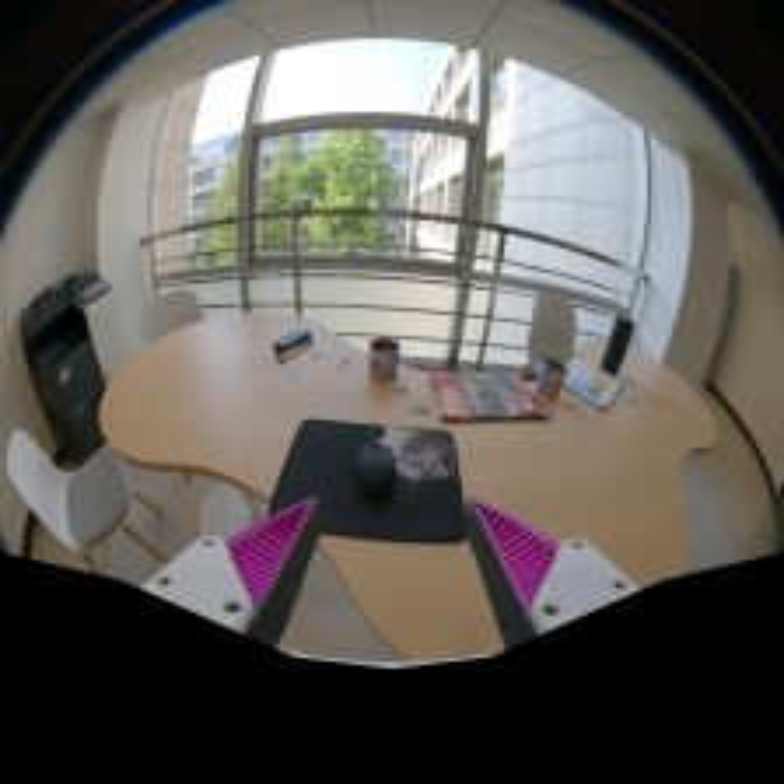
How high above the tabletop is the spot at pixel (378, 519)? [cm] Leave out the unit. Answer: 0.0
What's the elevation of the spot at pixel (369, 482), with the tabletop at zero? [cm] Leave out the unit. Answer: 3.5
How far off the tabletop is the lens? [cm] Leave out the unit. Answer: 39.3
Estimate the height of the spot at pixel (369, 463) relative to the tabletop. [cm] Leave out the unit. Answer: 5.2
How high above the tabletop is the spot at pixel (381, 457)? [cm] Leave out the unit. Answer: 5.3
